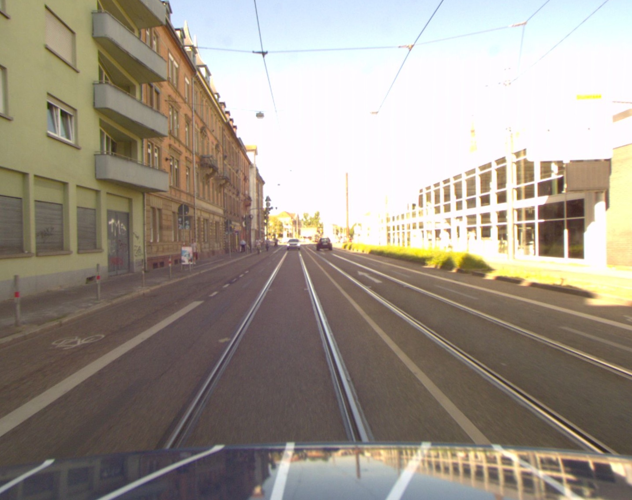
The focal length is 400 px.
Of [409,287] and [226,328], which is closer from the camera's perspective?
[226,328]

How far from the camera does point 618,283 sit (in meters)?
12.6

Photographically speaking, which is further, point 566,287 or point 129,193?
point 129,193

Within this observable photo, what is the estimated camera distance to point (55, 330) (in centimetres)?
764

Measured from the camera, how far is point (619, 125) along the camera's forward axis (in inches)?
625

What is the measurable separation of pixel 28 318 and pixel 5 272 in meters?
2.67

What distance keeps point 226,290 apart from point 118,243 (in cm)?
711

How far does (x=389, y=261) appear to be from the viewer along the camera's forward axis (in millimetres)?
27156

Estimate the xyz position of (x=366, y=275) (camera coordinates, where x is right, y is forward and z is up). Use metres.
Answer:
(2.07, 17.68, -1.09)

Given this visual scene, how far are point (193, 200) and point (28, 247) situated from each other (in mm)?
18799

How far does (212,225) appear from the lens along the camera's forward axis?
36183mm

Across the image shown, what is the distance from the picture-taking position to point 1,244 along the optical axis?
33.6ft

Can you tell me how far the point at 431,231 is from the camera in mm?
40402

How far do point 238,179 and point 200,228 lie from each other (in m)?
23.7

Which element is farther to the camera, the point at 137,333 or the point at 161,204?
the point at 161,204

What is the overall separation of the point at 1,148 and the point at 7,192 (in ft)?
3.85

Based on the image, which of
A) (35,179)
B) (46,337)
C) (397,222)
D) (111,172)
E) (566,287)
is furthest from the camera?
(397,222)

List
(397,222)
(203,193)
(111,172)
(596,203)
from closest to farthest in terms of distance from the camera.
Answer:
(111,172) < (596,203) < (203,193) < (397,222)

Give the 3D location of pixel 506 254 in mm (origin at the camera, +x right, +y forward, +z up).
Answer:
(12341, 27399, -303)

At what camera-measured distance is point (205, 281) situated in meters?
16.5

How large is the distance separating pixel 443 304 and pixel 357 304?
2.06m

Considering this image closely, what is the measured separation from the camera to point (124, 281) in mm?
15850

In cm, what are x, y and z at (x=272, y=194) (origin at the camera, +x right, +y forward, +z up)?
(-438, 3790, 528)
